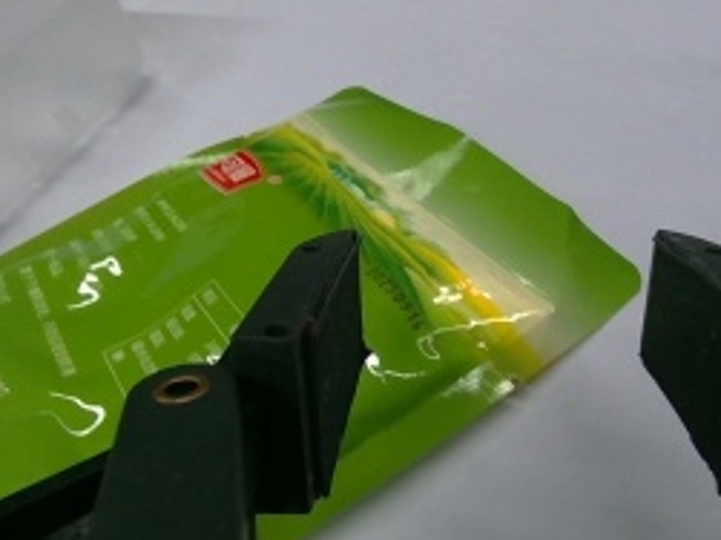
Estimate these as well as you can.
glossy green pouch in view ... Y.
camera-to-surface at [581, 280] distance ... 181 millimetres.
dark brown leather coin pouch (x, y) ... Not visible.
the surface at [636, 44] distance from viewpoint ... 247 millimetres.
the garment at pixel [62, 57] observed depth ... No garment in this image.
